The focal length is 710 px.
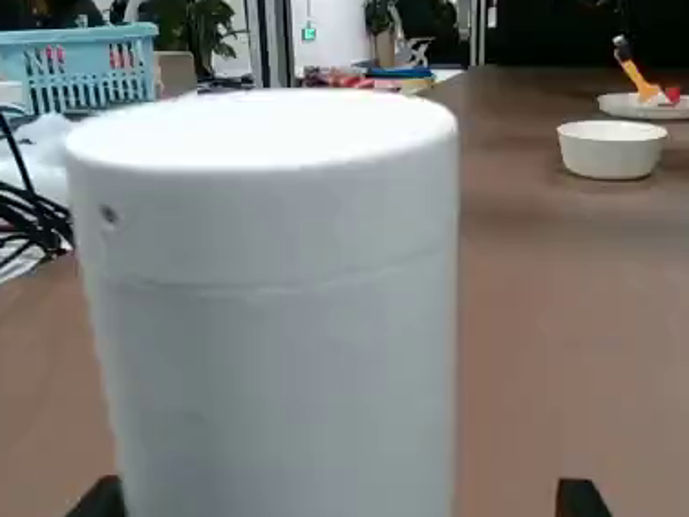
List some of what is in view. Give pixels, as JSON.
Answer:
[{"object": "white-capped glass oil pot", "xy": [269, 395]}]

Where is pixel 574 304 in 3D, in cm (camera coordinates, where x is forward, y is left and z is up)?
(46.0, -15.2, -3.0)

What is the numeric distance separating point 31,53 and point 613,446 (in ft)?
3.71

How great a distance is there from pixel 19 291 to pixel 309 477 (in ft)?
1.60

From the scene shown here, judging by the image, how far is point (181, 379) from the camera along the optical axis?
9.7cm

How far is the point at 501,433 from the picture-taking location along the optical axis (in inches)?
12.98

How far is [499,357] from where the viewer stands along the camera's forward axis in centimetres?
39.9

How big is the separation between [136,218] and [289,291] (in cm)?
2.1

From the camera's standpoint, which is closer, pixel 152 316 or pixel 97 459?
pixel 152 316

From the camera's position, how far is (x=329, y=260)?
90 mm

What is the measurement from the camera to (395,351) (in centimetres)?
10.1

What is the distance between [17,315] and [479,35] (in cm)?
167.7

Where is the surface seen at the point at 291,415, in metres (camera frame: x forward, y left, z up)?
(0.098, 0.007, -0.021)

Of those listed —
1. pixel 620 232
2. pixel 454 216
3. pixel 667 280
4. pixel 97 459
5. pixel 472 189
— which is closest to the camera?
pixel 454 216

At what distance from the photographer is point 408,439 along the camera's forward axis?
0.355ft

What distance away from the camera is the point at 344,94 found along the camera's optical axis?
0.419ft

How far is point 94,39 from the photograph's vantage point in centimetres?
120.8

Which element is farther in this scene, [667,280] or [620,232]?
[620,232]
